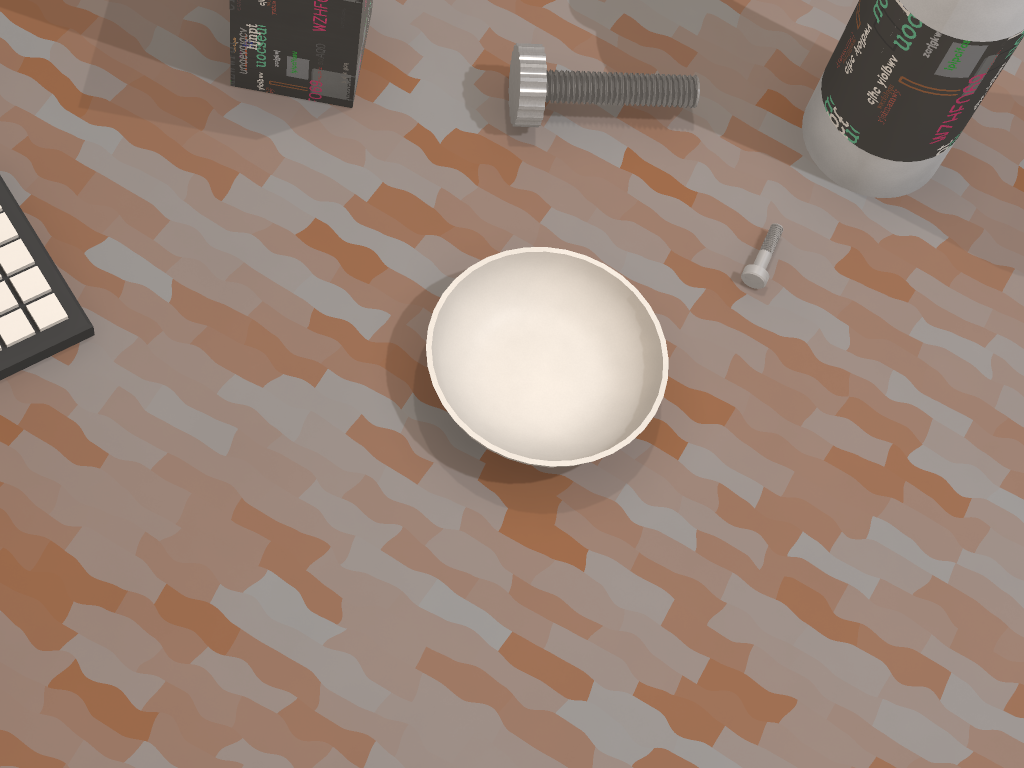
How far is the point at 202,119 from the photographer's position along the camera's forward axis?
1.016 metres

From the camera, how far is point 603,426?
3.135 feet

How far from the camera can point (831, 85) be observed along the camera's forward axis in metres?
1.018

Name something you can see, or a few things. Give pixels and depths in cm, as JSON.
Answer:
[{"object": "bowl", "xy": [547, 357], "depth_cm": 97.5}]

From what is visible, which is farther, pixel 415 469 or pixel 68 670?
pixel 415 469

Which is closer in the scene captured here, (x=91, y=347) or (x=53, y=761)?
(x=53, y=761)

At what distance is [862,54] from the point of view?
3.194 feet

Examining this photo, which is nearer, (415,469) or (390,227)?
(415,469)

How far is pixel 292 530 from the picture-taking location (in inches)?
36.02

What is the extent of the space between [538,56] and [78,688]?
432mm

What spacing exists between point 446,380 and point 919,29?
31.1 centimetres

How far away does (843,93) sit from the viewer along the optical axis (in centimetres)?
100.5

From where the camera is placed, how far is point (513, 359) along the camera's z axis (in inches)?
38.25

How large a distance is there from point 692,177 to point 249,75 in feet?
0.873

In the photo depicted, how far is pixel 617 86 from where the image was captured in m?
1.029

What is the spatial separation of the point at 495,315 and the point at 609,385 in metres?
0.074

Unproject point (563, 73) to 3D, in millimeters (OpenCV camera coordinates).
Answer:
(30, -181, 1027)

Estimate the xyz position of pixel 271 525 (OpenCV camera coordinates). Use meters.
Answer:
(-0.125, 0.074, 0.915)
